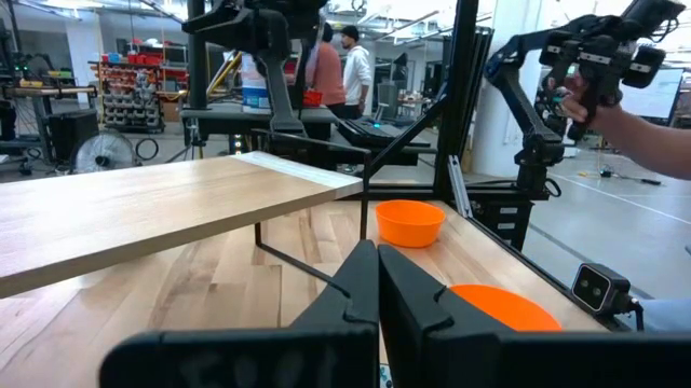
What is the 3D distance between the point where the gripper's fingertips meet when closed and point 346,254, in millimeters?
411

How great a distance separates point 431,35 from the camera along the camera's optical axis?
11.786 ft

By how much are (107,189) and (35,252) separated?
4.71 inches

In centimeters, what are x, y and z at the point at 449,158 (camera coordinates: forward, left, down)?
(72.7, -21.0, -8.0)

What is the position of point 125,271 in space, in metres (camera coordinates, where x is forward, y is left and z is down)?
(0.431, 0.277, 0.092)

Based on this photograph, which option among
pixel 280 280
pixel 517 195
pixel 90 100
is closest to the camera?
pixel 280 280

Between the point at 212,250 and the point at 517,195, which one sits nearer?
the point at 212,250

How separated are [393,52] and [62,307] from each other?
3880mm

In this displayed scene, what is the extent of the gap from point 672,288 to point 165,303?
248.5cm

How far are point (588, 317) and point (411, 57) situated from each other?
12.319 ft

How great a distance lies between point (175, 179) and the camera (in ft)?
1.16

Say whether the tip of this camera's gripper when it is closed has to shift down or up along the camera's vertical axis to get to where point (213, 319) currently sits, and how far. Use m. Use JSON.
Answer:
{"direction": "down", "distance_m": 0.109}

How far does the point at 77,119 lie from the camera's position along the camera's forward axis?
2.66 metres

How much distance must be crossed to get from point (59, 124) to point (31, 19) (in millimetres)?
1610

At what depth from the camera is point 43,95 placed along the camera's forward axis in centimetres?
283.8

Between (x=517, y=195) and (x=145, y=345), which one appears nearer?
(x=145, y=345)

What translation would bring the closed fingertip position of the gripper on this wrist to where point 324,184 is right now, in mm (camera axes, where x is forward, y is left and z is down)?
(262, 36, -33)

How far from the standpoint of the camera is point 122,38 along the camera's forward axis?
3602mm

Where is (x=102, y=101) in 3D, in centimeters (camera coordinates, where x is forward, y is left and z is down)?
(328.8, 234.3, -91.1)

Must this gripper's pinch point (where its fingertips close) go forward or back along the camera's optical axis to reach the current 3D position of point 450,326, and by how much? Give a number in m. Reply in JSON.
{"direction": "back", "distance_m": 0.051}

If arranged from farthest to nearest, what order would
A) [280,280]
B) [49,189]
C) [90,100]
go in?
[90,100] > [280,280] > [49,189]

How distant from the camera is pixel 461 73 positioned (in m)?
0.67

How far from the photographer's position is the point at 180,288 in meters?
0.41

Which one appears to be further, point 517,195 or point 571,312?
point 517,195

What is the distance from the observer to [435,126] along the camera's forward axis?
0.75 metres

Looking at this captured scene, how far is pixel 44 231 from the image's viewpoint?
0.23m

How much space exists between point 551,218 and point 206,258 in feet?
9.03
